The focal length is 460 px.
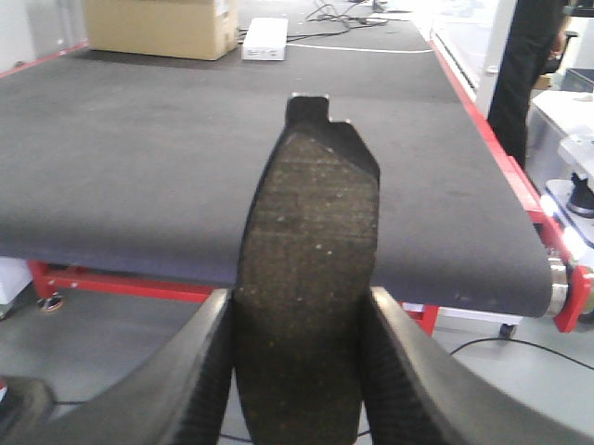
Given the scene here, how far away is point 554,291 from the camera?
58.9 centimetres

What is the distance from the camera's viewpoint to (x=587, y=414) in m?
1.250

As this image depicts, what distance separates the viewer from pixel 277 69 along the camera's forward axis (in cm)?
143.2

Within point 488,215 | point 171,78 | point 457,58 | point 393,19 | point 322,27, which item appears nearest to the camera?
point 488,215

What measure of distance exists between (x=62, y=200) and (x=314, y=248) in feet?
2.264

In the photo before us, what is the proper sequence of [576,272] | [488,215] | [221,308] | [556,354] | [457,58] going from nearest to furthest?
[221,308] < [576,272] < [488,215] < [556,354] < [457,58]

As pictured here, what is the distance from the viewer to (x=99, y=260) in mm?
650

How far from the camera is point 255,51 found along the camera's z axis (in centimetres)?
150.9

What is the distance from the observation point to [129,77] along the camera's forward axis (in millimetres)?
1287

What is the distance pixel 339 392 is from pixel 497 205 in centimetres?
67.6

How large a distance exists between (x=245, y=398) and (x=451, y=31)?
6.406 ft

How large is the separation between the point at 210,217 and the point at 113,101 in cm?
59.5

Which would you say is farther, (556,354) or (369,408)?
(556,354)

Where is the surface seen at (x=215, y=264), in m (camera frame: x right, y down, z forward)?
(-0.111, 0.079, 0.631)

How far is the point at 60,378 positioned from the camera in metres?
1.321

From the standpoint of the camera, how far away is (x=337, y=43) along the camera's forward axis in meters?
1.809

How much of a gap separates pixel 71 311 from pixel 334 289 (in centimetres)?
166.7

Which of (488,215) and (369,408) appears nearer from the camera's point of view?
(369,408)

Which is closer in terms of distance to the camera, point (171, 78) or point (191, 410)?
point (191, 410)

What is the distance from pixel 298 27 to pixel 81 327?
1.527m

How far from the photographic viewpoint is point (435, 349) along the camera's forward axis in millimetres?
88

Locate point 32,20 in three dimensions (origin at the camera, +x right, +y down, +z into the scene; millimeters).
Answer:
(-818, -581, 1437)

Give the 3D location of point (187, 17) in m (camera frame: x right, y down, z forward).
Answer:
(-0.340, -0.592, 1.437)
